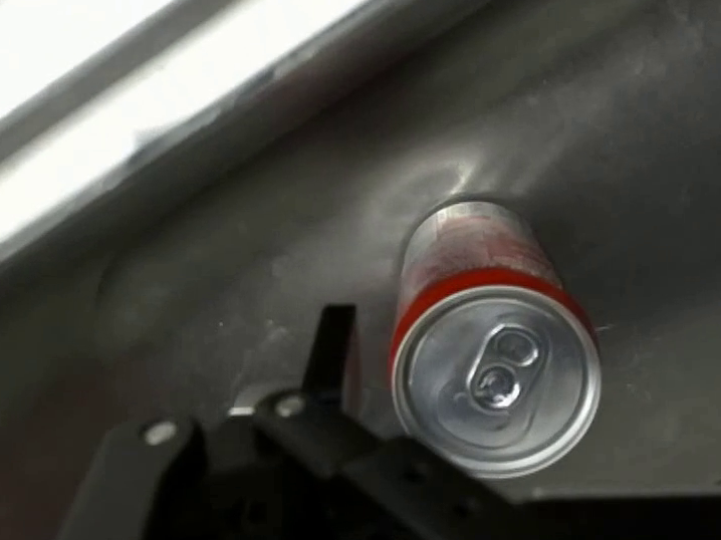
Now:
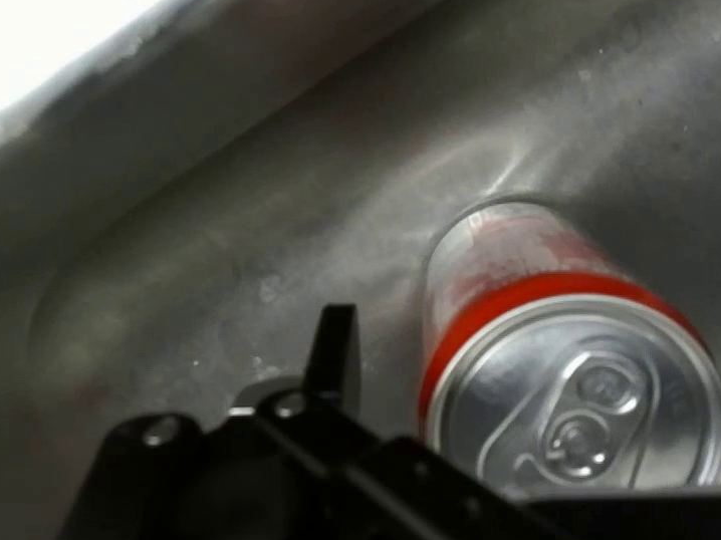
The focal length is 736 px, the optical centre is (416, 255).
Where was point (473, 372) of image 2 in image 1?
[425, 337]
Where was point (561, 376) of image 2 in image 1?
[485, 340]
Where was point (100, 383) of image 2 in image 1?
[148, 340]
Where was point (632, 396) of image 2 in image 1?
[533, 354]
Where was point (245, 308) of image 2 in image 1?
[261, 282]
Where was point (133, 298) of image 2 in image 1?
[172, 273]
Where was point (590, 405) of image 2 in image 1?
[505, 359]
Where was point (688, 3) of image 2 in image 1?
[614, 45]
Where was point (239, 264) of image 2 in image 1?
[256, 247]
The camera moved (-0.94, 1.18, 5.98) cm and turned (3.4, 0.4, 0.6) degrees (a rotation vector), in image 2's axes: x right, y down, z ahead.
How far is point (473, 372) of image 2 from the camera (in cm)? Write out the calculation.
In image 1: (425, 337)
Lens distortion: small
With the camera's turn undone = (425, 337) rotated by (-3.4, -0.4, -0.6) degrees = (421, 381)
Disparity in x = 421 − 473 = -52 px
Pixels from centre = 421 − 416 = 5 px
Depth = (focal length × move right − pixels from centre × move ahead) ÷ disparity = (736 × (-0.94) − 5 × 5.98) ÷ (-52) = (-691.84 − 29.9) ÷ (-52) = -721.74 ÷ (-52) = 13.9 cm
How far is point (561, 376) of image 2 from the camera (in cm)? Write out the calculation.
In image 1: (485, 340)
Lens distortion: small
With the camera's turn undone = (485, 340) rotated by (-3.4, -0.4, -0.6) degrees = (482, 384)
Disparity in x = 482 − 561 = -79 px
Pixels from centre = 482 − 416 = 66 px
Depth = (focal length × move right − pixels from centre × move ahead) ÷ disparity = (736 × (-0.94) − 66 × 5.98) ÷ (-79) = (-691.84 − 394.68) ÷ (-79) = -1086.52 ÷ (-79) = 13.8 cm
